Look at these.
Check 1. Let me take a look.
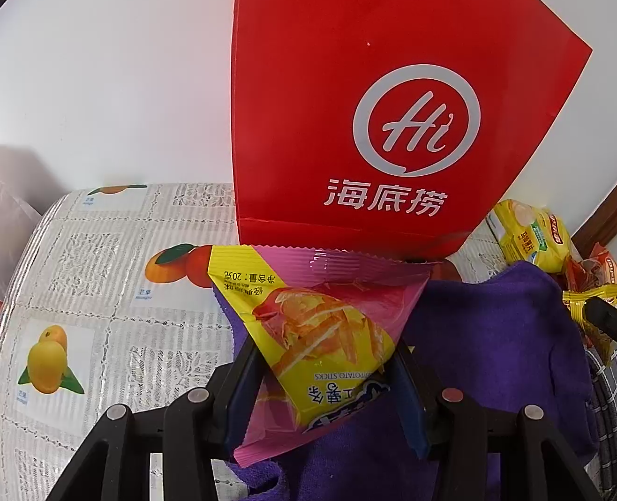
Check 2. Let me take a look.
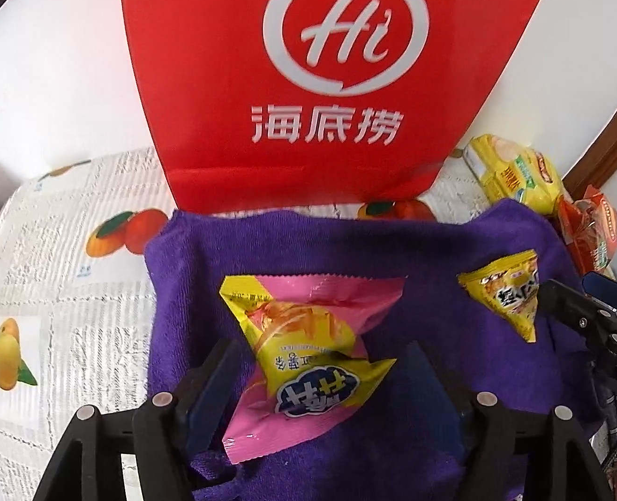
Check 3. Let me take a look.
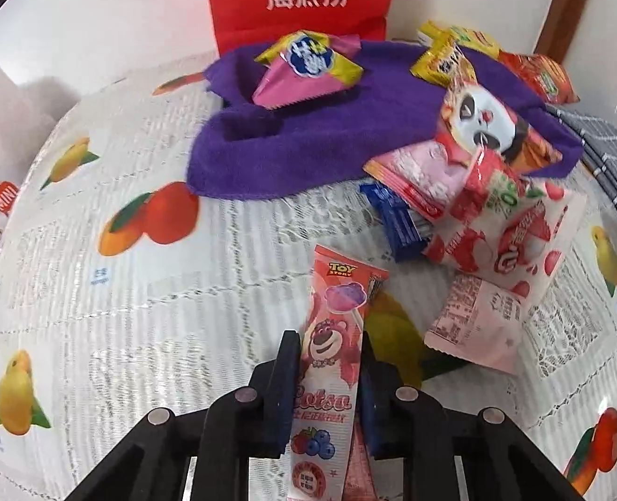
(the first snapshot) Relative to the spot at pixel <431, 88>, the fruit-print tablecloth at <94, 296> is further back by 7.7 cm.
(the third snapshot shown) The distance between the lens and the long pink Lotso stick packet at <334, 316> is 10.5 cm.
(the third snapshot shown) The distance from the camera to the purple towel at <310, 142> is 15.5 cm.
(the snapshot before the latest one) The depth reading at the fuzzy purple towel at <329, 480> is 12.9 cm.
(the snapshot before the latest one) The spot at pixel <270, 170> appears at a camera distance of 19.5 cm.
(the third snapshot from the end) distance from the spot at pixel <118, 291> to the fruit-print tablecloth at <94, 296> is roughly 2.7 cm
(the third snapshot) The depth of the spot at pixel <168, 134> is 22.6 cm.
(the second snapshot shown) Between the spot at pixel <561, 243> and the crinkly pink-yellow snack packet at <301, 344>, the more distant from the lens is the spot at pixel <561, 243>.
